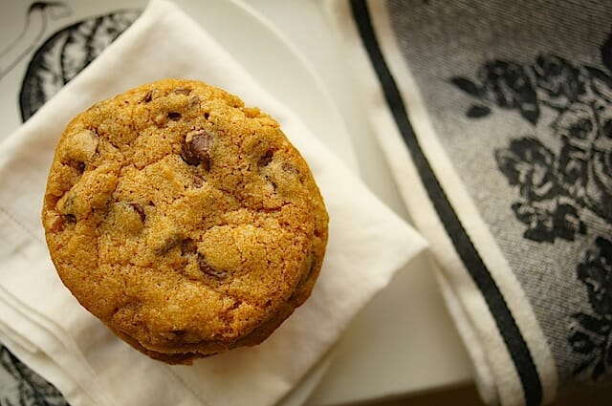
> From this photo, how wide is the golden brown cookie near column 184, row 219 (centimetres)?
For the golden brown cookie near column 184, row 219, the width is 8.2 cm.
> I'd like the distance from the camera to the chocolate chip near column 197, row 148. Give it in centimetres.
Measured from the camera, the chocolate chip near column 197, row 148 is 29.1 cm away.
